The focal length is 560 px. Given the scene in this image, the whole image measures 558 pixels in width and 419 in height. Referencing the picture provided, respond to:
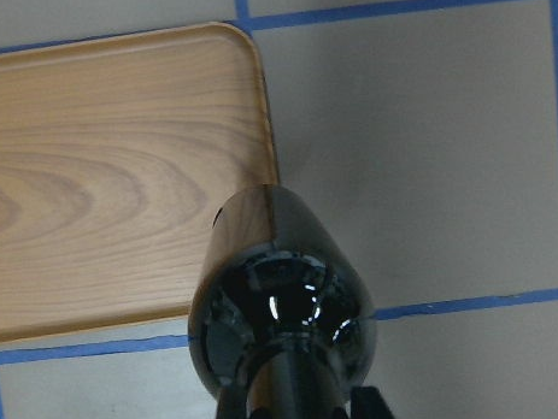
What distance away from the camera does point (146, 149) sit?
1.427ft

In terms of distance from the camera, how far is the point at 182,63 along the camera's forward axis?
1.407 feet

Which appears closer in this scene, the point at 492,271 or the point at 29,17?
the point at 29,17

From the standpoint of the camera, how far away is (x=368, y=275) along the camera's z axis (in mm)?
457

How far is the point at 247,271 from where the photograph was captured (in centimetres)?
19.8

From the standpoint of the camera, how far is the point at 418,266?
1.504 ft

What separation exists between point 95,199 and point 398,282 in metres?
0.253

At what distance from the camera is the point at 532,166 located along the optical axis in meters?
0.455

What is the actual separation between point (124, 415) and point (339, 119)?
301mm

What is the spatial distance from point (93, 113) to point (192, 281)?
0.153m

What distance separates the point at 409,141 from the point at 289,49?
0.118m

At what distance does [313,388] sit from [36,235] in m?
0.350

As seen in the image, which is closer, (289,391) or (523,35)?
(289,391)

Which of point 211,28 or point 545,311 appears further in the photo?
point 545,311

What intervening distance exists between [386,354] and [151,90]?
0.286 m

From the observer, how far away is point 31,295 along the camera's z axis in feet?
1.453

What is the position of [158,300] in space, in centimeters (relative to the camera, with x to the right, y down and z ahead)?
(-9.8, 7.4, 44.8)

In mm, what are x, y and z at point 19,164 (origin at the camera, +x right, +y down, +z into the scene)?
(-204, -36, 431)

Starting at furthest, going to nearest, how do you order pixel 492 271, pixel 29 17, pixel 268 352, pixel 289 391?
1. pixel 492 271
2. pixel 29 17
3. pixel 268 352
4. pixel 289 391

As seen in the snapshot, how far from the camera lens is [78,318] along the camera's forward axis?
44.7cm

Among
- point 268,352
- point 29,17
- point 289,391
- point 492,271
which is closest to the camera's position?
point 289,391

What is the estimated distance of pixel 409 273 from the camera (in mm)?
458

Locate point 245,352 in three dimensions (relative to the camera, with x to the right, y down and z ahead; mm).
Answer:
(-12, 49, 189)
